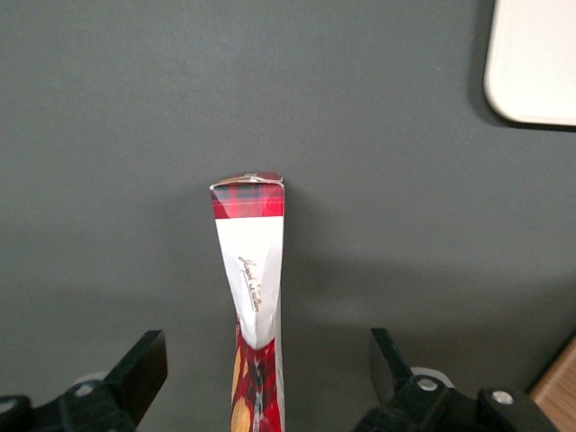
[request] Give the depth of point [297, 281] relative to the camera. Report lengths in mm. A rough figure will do.
[reply] 303 millimetres
[request] Give the depth of point [180, 41] relative to the camera. Report lengths in mm. A rough figure will do.
[reply] 271 millimetres
[request] Give the depth of point [87, 144] relative to the camera. Report lengths in mm. A rough figure will do.
[reply] 283 millimetres
